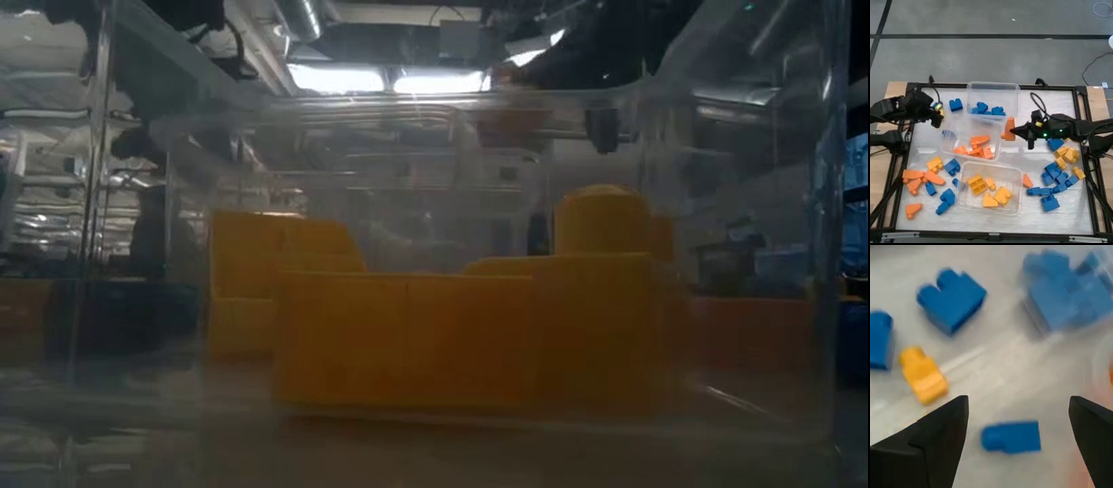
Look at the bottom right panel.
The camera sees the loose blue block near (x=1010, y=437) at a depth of 22 cm.
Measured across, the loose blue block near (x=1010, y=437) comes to 3 cm.
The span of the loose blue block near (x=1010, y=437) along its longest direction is 6 cm.
